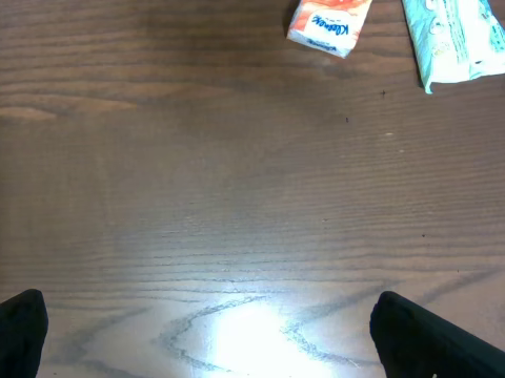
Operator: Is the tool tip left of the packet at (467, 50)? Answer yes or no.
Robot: Yes.
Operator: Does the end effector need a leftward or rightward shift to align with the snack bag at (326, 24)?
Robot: Right.
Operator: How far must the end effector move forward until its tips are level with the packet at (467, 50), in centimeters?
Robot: 22.0 centimeters.
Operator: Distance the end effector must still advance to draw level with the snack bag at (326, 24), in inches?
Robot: 8.9 inches.
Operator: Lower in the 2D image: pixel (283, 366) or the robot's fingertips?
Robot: Pixel (283, 366).
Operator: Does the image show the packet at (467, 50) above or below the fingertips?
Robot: Above.
